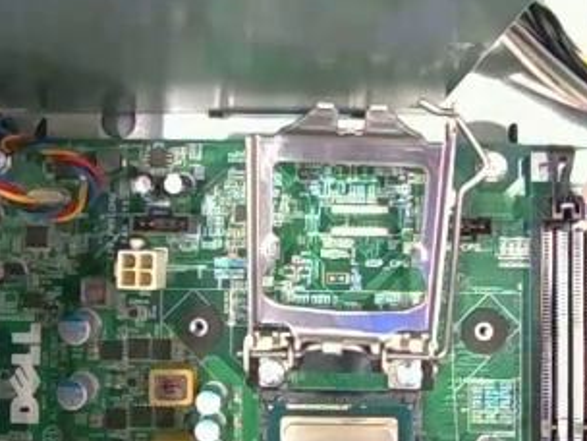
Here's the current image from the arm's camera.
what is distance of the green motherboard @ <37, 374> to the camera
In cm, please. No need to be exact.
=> about 21 cm
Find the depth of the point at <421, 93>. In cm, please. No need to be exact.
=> about 18 cm
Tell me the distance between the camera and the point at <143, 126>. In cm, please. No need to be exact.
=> about 21 cm
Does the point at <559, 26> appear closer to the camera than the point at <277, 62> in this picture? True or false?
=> false
